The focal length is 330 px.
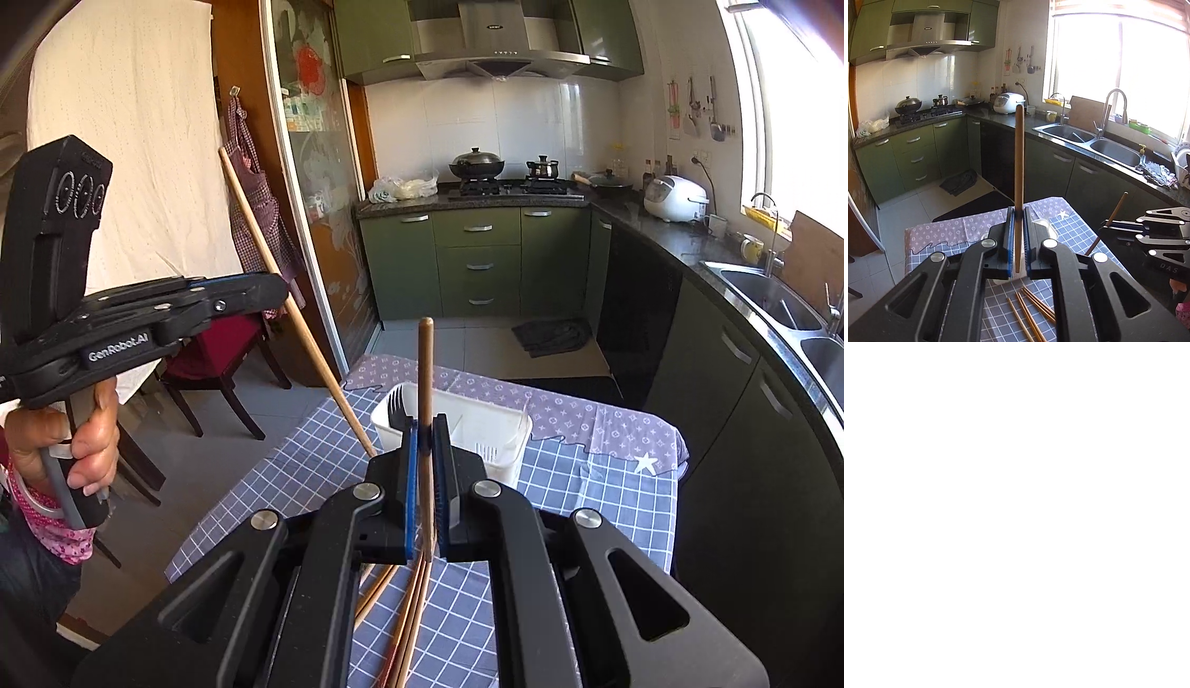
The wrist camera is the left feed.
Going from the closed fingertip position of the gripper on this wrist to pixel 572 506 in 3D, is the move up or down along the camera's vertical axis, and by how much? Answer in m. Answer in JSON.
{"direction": "down", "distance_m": 0.159}

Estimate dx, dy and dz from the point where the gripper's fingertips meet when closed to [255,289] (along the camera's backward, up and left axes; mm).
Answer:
(-17, 66, 83)

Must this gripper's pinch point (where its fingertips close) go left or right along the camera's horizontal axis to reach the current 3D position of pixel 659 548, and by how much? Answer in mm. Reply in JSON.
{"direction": "right", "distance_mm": 289}

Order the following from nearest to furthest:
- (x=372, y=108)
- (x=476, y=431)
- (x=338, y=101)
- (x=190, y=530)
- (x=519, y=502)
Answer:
(x=519, y=502), (x=476, y=431), (x=190, y=530), (x=338, y=101), (x=372, y=108)

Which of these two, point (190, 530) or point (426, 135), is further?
point (426, 135)

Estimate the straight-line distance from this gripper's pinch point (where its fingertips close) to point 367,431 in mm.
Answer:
394

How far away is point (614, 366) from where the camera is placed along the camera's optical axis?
1.39 m

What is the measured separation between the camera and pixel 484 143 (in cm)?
178.1

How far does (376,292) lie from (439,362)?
57.7 cm

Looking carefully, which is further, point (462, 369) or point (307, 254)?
point (462, 369)

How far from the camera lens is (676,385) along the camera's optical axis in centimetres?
80.0

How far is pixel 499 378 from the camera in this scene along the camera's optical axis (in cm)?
162.1

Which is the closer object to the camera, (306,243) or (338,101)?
(306,243)

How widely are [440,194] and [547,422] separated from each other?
65.45 inches

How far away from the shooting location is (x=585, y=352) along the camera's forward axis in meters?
1.67

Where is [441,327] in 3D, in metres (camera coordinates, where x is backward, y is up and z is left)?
(-2.058, 0.139, -0.143)

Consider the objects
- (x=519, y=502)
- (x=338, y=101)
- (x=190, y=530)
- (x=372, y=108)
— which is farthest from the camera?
(x=372, y=108)

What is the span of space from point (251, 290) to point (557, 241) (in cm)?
176.5

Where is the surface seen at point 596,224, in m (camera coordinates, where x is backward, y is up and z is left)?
(-1.408, 0.640, -0.912)

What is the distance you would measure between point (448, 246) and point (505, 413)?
5.108ft

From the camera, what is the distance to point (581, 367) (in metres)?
1.58

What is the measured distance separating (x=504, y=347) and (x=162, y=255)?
5.629 ft

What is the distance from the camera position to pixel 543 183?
5.385ft

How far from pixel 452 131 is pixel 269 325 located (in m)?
1.64

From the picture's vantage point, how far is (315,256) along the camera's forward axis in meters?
1.29

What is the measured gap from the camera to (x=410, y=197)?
177.4cm

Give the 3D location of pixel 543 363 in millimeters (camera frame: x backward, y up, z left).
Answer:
(-1663, -75, -672)
